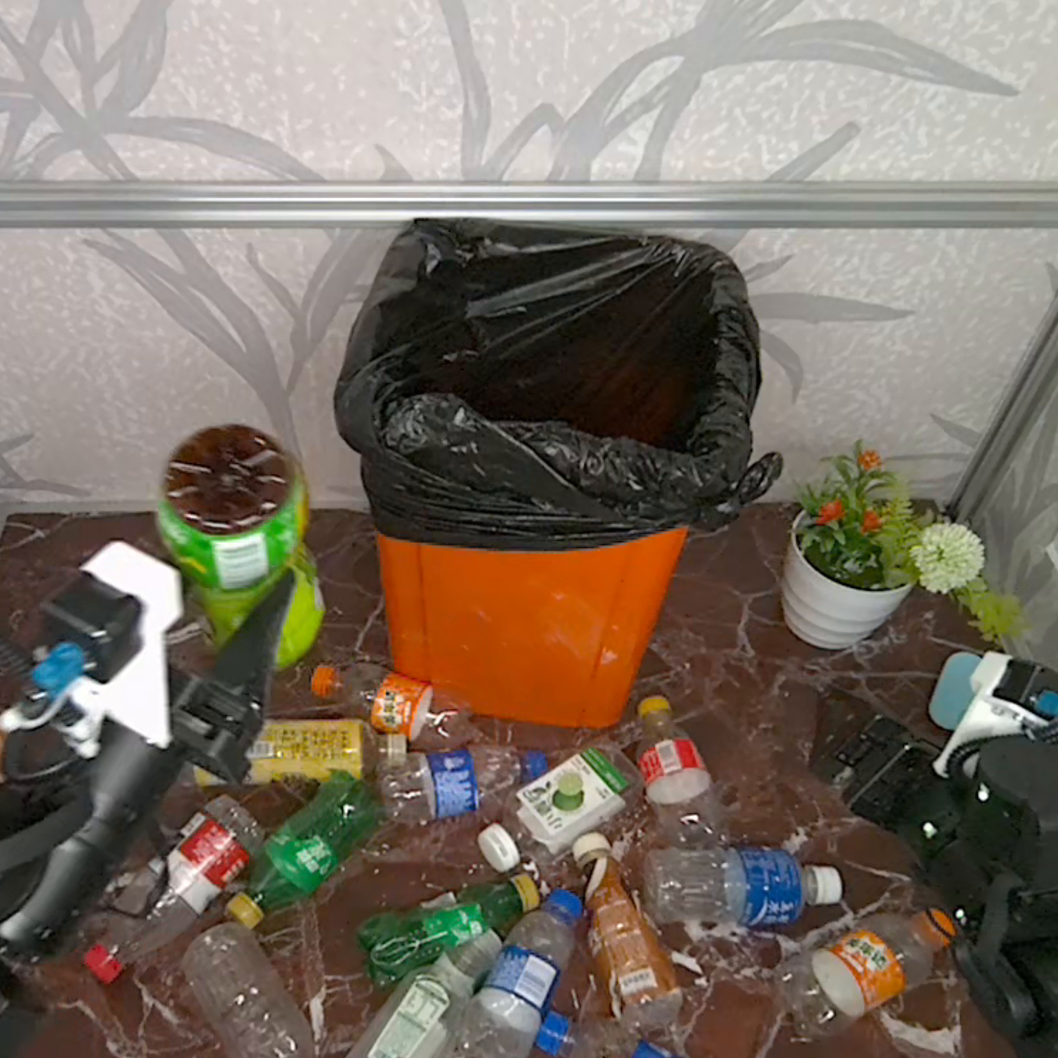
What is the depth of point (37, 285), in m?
1.041
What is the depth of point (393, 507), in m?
0.835
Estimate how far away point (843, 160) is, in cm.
95.5
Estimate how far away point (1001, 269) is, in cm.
104.0
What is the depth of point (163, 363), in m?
1.118
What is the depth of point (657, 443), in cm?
73.5
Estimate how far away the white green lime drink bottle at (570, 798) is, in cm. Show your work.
Real size ≈ 11.4 cm
Opposite edges: (520, 831), (620, 764)
Apparent size = √((620 − 520)² + (831 − 764)²) = 120 px
Focal length ≈ 1050 px
Depth = focal length × real size / apparent size = 1050 × 11.4 / 120 = 99.8 cm
